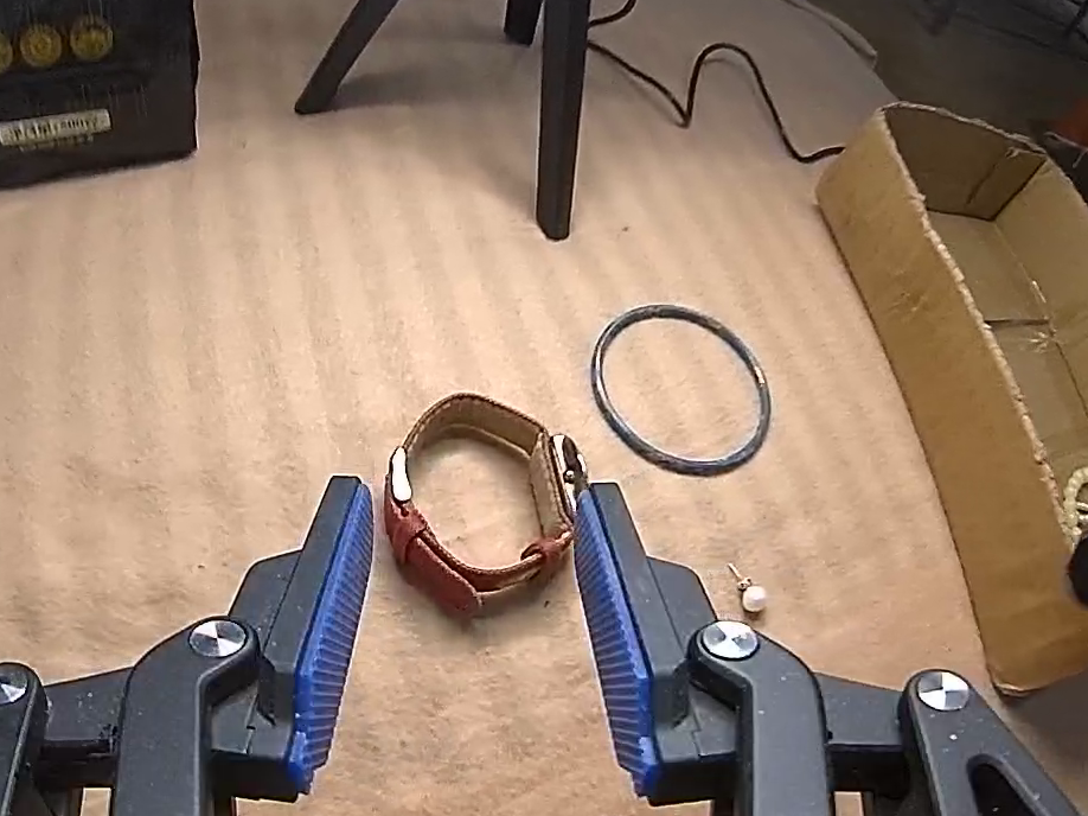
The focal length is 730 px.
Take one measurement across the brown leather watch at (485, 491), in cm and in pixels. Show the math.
True size ≈ 6.2 cm
Opposite edges: (430, 597), (526, 415)
Size in the image = √((526 - 430)² + (597 - 415)²) = 206 px
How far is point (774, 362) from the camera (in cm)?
27.5
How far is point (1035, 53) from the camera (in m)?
1.635
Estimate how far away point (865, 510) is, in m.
0.242
